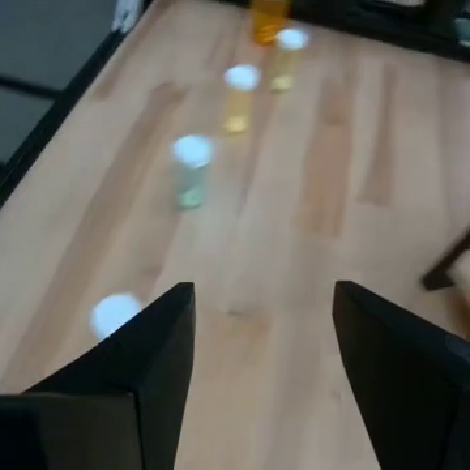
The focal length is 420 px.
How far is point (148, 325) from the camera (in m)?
0.078
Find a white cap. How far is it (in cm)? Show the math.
Position in the image: (193, 149)
Edges: (172, 151), (210, 151)
Size in the image = 210 - 172 = 38 px
True size ≈ 2.8 cm
Depth = focal length * true size / size in the image = 420 * 2.8 / 38 = 30.9 cm
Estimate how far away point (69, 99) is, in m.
0.408
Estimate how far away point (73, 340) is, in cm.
28.0
